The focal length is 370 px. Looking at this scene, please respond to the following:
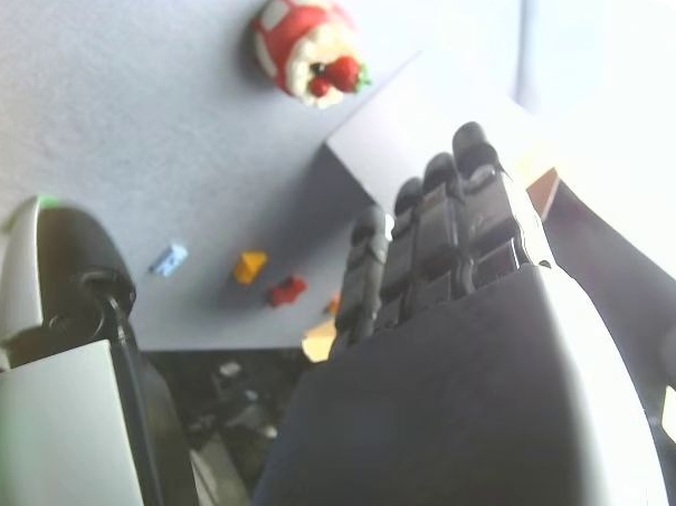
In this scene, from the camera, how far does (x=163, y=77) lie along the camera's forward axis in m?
0.250

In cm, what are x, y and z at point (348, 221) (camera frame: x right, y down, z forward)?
(1.4, -4.3, 51.2)

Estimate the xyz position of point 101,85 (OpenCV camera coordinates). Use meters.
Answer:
(-0.143, -0.101, 0.235)

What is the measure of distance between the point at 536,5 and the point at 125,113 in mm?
402

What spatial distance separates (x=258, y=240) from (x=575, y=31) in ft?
1.342

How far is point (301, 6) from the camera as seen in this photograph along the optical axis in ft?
0.772

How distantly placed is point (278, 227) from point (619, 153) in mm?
439

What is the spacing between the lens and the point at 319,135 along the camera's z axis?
362 millimetres

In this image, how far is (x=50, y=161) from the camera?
0.830 feet

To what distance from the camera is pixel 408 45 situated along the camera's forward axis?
1.106 ft

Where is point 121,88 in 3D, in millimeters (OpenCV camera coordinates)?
(-135, -102, 243)

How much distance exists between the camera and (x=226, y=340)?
591 mm

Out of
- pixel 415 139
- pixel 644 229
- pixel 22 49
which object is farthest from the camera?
pixel 644 229

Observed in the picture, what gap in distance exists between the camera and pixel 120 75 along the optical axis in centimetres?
23.7

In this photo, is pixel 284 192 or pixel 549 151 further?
pixel 284 192

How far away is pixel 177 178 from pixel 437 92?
238 mm

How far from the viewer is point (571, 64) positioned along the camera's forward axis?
399 mm

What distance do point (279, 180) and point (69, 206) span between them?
172 mm

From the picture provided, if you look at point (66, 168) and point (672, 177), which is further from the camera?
point (672, 177)

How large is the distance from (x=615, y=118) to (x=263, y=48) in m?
0.409

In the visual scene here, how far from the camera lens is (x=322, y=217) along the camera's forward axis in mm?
471

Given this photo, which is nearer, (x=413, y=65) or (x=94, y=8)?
(x=94, y=8)

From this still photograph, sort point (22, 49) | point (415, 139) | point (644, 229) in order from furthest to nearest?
point (644, 229) → point (415, 139) → point (22, 49)
